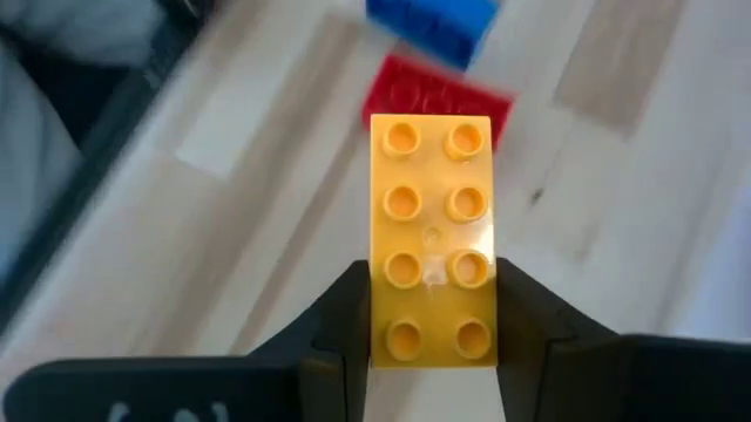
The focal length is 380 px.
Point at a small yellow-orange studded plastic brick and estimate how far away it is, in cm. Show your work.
Pixel: (434, 329)
Endpoints: (431, 115), (434, 366)
Size in the image = sqrt((434 - 431)^2 + (366 - 115)^2) = 251 px
Real size ≈ 6.4 cm
Distance from the camera = focal length * real size / size in the image = 380 * 6.4 / 251 = 9.7 cm
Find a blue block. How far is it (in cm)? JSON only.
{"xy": [444, 25], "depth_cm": 17.6}
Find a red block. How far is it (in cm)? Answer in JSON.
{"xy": [413, 89], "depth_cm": 17.5}
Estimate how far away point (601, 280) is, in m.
0.178
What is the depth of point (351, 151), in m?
0.192
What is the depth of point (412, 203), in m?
0.098
